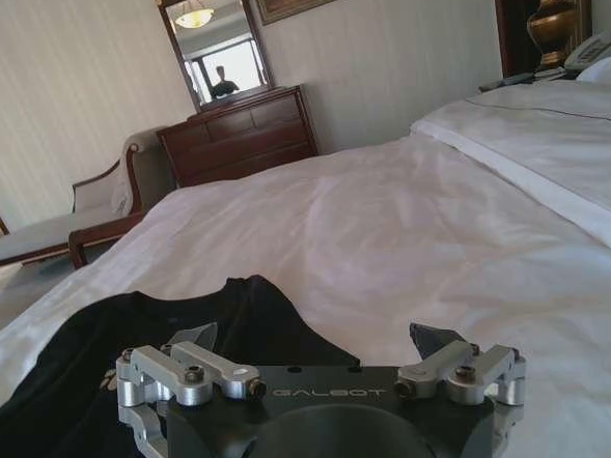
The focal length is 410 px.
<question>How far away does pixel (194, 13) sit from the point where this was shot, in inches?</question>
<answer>125 in</answer>
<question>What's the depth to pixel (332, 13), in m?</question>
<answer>3.18 m</answer>
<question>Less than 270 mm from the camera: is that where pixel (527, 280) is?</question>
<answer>nope</answer>
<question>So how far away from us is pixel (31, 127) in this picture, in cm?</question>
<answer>362 cm</answer>
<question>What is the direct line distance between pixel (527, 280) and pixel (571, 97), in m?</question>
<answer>0.72 m</answer>
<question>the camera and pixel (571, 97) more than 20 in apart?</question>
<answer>yep</answer>
